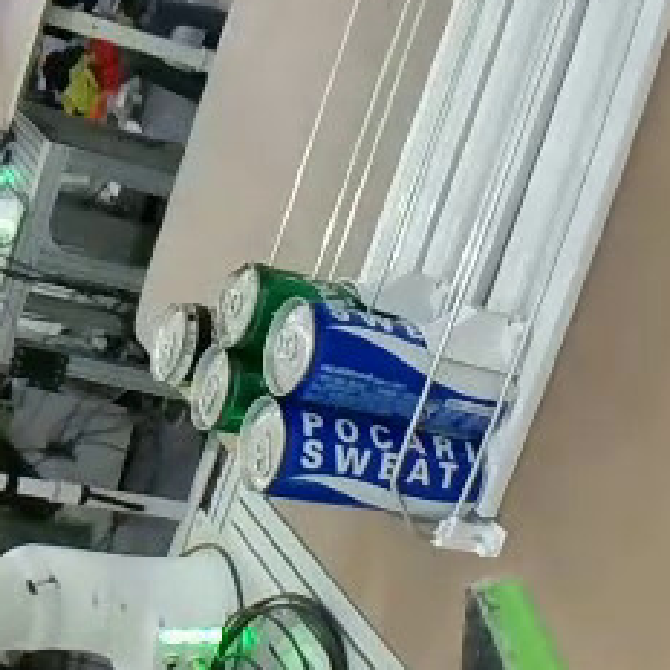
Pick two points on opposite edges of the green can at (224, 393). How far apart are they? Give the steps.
Real size ≈ 4.7 cm
Edges: (207, 429), (243, 356)
Size in the image = √((243 - 207)² + (429 - 356)²) = 81 px
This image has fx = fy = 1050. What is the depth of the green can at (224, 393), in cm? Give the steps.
Depth = focal length · real size / size in the image = 1050 · 4.7 / 81 = 60.9 cm
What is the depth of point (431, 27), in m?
0.743
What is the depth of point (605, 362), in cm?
52.4
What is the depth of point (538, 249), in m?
0.578
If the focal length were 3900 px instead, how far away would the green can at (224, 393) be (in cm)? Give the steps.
Depth = focal length · real size / size in the image = 3900 · 4.7 / 81 = 226.3 cm
